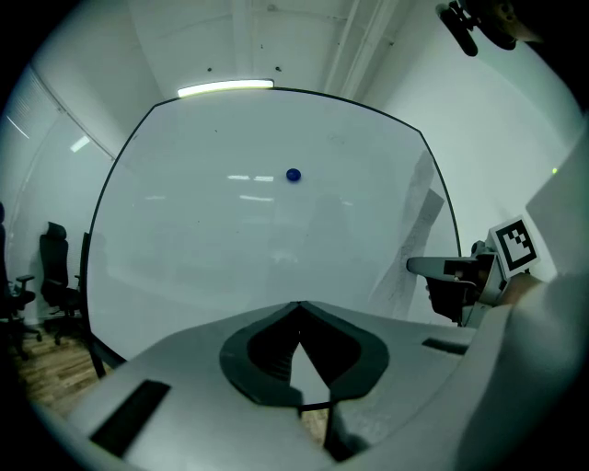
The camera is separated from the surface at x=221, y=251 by 0.220 m.
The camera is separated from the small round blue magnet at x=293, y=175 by 0.262 m.
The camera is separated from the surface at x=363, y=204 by 0.273 m.
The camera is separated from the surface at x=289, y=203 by 0.254 m.
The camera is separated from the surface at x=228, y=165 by 0.260 m.
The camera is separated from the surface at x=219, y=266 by 0.214 m.
